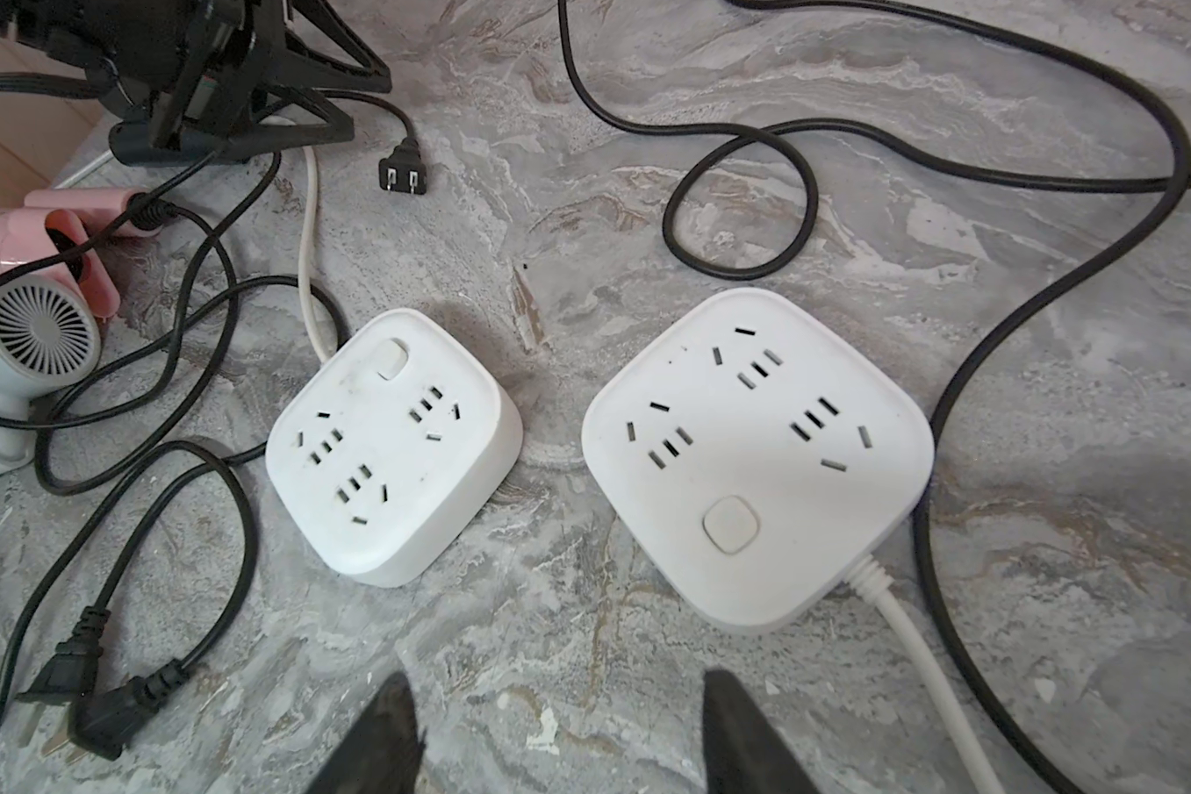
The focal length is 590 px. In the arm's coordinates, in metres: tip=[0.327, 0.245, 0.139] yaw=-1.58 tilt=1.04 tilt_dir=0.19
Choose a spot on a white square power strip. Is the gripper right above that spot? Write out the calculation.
White square power strip: at (395, 441)
Spot straight below the gripper: (684, 734)
Gap right in the image ≈ -0.107 m
Gap up in the image ≈ 0.100 m
Image right, in the arm's axes = (cos(yaw), sin(yaw)) = (cos(-1.58), sin(-1.58)) = (-0.009, -1.000)
Image up, in the arm's axes = (-sin(yaw), cos(yaw)) = (1.000, -0.009)
Move = gap right × image right + gap up × image up = -0.107 × (-0.009, -1.000) + 0.100 × (1.000, -0.009) = (0.101, 0.106) m
Goal = tip + move = (0.327, 0.245) + (0.101, 0.106) = (0.428, 0.351) m
Length of the move = √(0.101² + 0.106²) = 0.146 m
Lined up (within 0.02 m)? 0.146 ≥ 0.02, so no
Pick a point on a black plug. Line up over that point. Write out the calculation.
Black plug: at (108, 716)
Spot straight below the gripper: (684, 734)
Gap right in the image ≈ -0.233 m
Gap up in the image ≈ 0.005 m
Image right, in the arm's axes = (cos(yaw), sin(yaw)) = (cos(-1.58), sin(-1.58)) = (-0.009, -1.000)
Image up, in the arm's axes = (-sin(yaw), cos(yaw)) = (1.000, -0.009)
Move = gap right × image right + gap up × image up = -0.233 × (-0.009, -1.000) + 0.005 × (1.000, -0.009) = (0.007, 0.233) m
Goal = tip + move = (0.327, 0.245) + (0.007, 0.233) = (0.334, 0.478) m
Length of the move = √(0.007² + 0.233²) = 0.233 m
Lined up already (within 0.02 m)? 0.233 ≥ 0.02, so no
